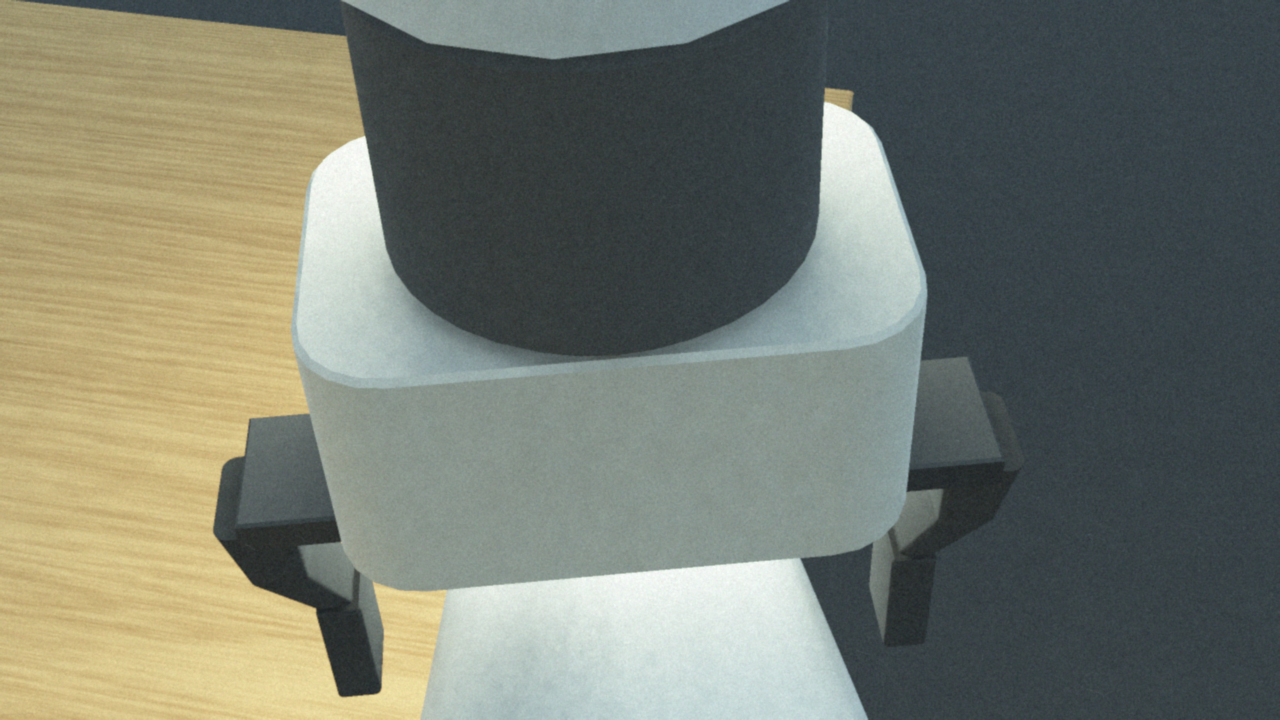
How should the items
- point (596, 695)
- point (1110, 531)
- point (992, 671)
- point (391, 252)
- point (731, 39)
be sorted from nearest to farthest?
point (731, 39), point (391, 252), point (596, 695), point (992, 671), point (1110, 531)

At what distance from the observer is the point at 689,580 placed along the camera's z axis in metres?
0.266

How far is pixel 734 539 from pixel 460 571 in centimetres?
3.9

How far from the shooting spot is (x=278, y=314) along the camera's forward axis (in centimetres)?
95.4

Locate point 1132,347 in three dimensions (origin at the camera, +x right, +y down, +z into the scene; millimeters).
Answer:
(694, -18, 2282)

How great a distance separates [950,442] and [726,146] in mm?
83

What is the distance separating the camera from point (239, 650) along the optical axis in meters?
0.750

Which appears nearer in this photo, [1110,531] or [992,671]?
[992,671]

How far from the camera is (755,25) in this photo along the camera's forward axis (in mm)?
177

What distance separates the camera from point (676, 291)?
7.70 inches

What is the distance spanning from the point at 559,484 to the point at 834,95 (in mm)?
980

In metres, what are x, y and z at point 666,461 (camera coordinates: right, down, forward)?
(0.004, 0.014, 0.216)

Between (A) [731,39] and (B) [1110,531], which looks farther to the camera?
(B) [1110,531]

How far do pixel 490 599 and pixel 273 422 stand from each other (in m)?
0.048

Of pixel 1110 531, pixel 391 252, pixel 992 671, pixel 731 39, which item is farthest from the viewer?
pixel 1110 531

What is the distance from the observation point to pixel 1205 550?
1966 mm

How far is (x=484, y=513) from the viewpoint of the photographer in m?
0.220

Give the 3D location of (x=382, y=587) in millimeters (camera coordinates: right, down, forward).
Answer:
(-124, 110, 782)

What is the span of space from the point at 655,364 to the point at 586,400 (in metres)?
0.010

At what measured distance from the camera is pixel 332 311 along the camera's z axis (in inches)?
8.37

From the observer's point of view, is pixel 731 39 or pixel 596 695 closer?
pixel 731 39

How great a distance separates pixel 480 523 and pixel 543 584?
0.166ft

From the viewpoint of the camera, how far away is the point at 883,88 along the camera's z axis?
286.6cm
